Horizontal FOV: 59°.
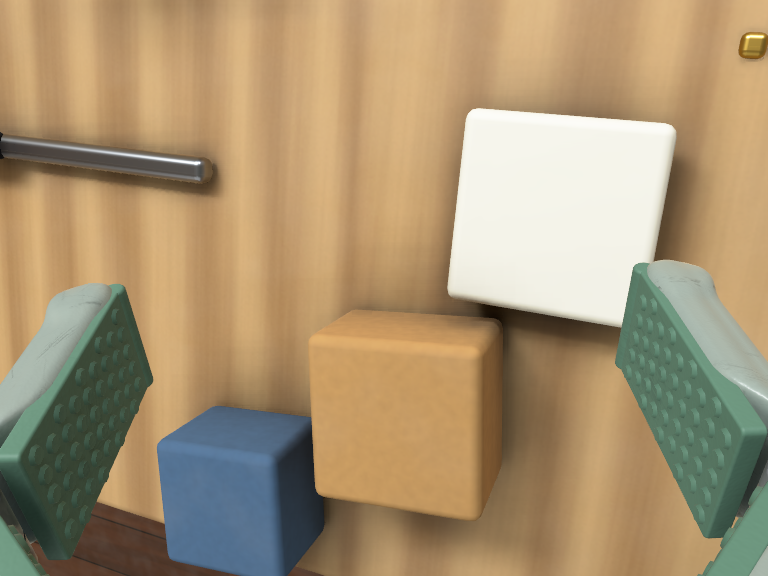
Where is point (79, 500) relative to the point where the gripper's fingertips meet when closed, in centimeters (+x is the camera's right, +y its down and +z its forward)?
(-4.8, 2.8, -2.7)

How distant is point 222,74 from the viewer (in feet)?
1.146

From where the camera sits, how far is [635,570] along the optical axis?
0.329m

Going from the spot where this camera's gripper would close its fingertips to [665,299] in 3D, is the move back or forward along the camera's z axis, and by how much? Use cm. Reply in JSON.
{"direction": "back", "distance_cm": 1.8}

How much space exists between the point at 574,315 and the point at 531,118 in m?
0.085

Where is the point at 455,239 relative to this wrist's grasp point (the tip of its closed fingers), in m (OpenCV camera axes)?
(0.032, -0.028, 0.165)

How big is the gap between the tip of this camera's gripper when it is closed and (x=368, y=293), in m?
0.211

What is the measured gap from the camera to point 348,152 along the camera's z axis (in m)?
0.335

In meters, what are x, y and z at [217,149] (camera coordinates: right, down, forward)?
(-0.088, -0.074, 0.360)

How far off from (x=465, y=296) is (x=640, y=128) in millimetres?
100

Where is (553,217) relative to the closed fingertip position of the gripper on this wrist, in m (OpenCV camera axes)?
(0.072, -0.036, 0.147)

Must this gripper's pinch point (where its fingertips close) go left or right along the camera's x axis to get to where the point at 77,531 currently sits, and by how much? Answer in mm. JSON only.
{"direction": "left", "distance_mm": 49}

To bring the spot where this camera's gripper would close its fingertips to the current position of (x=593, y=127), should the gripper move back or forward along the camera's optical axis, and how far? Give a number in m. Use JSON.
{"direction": "forward", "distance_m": 0.135}

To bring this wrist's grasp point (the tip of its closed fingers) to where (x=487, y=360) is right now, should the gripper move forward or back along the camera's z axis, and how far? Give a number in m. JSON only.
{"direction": "forward", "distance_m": 0.153}

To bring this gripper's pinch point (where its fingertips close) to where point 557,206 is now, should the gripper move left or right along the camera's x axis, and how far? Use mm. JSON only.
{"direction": "right", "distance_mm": 73}

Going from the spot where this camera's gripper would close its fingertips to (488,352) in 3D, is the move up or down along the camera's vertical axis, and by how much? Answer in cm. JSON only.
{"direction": "down", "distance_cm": 2.1}

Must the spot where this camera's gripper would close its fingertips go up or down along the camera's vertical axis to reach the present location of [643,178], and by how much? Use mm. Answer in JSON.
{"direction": "up", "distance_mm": 50}

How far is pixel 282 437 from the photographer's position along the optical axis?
34.5 centimetres

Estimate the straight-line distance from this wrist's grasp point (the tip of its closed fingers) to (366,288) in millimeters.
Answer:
211

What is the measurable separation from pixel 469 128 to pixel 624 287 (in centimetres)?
9.3
